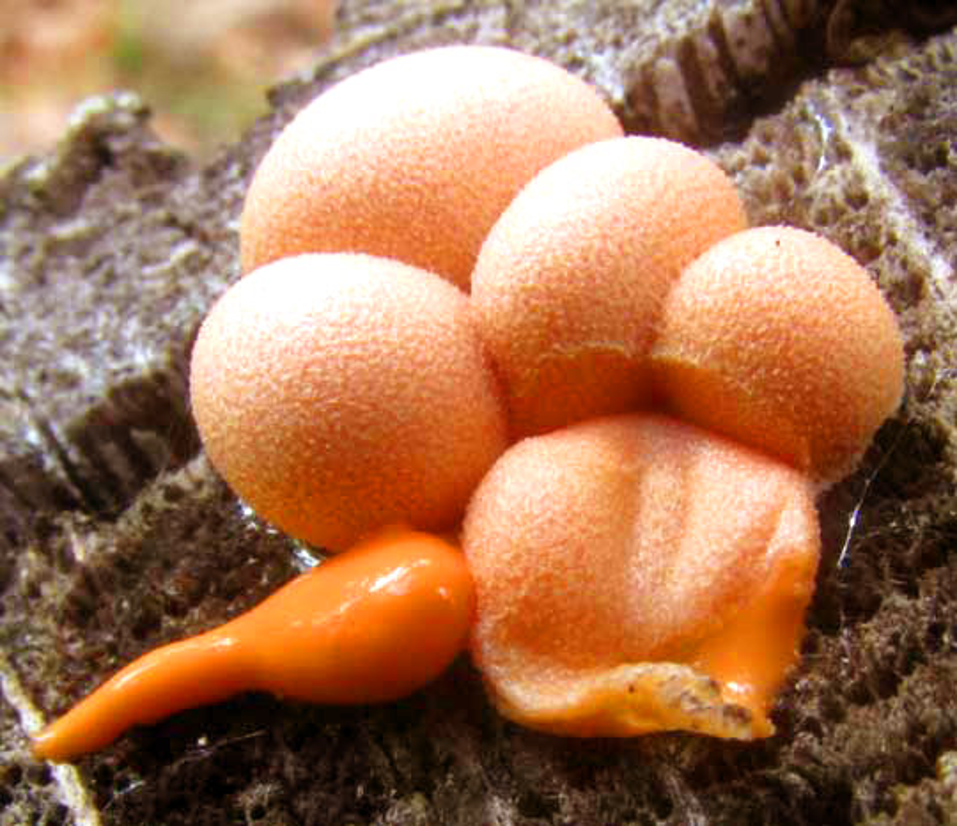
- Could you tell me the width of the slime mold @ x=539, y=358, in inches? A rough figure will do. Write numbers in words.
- one inch
